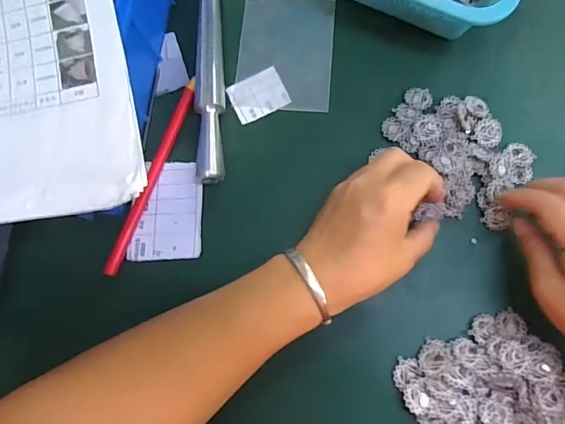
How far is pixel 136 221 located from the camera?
0.37m

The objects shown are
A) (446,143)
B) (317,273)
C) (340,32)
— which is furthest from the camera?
(340,32)

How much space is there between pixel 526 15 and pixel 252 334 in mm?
363

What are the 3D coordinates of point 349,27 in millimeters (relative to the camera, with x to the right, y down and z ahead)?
(61, -164, 384)

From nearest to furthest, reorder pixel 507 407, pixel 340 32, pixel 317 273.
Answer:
pixel 317 273 < pixel 507 407 < pixel 340 32

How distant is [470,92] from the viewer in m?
0.36

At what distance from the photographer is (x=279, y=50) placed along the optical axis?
0.39m

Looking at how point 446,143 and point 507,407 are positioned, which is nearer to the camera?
point 507,407

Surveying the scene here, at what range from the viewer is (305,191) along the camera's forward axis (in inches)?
14.66

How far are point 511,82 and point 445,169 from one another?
0.380 feet

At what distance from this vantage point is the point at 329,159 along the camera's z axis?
1.211 feet

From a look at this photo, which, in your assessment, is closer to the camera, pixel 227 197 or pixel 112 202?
pixel 112 202

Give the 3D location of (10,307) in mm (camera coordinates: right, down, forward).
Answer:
(-204, 72, 384)

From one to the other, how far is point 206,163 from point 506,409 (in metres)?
0.28

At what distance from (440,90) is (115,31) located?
0.25m

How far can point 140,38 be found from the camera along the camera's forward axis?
0.34 m

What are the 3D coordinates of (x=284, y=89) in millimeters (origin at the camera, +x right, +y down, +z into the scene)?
(3, -105, 378)

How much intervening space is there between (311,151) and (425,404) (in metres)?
0.21

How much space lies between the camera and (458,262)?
336mm

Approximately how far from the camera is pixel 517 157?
13.36 inches

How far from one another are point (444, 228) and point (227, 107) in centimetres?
20.3

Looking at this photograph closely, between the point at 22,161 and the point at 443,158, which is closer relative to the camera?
the point at 22,161

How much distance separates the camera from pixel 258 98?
37.8 cm
